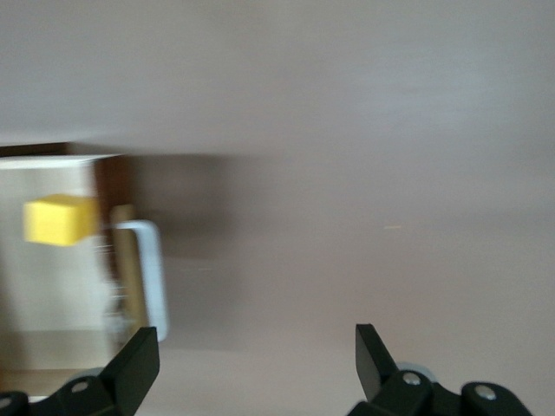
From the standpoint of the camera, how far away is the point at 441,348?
0.57m

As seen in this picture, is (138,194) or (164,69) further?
(138,194)

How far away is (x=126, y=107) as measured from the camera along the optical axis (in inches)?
20.35

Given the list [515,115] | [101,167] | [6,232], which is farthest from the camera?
[6,232]

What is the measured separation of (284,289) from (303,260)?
63mm

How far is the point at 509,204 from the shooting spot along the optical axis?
50.2 cm

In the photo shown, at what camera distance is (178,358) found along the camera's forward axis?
24.65 inches

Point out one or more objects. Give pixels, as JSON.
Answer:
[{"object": "handle", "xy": [150, 273]}]

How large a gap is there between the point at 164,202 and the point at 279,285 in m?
0.24

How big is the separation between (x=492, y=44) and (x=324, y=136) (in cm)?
25.7

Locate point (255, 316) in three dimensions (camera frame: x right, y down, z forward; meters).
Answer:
(-0.043, 0.189, 0.589)

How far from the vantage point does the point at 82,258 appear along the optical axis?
54.3cm

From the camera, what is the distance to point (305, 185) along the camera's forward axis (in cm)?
52.5

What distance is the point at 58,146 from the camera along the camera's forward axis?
53.6 centimetres

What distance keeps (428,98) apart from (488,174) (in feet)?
0.48

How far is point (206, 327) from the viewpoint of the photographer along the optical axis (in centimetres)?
60.4

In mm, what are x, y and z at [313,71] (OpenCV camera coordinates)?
(49, -200, 484)

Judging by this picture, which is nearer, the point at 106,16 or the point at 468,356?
the point at 106,16
